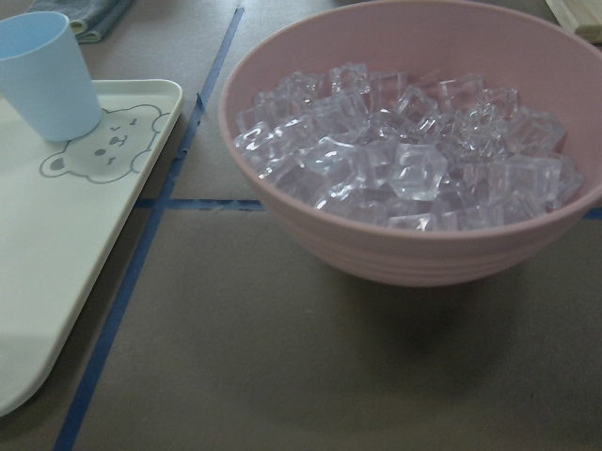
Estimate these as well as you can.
Of the point at [472, 131] and the point at [394, 272], the one nearer the lens is the point at [394, 272].
Of the point at [178, 249] and the point at [334, 256], the one nearer the lens is the point at [334, 256].
Of the point at [407, 435] and the point at [378, 232], the one nearer the lens is the point at [378, 232].
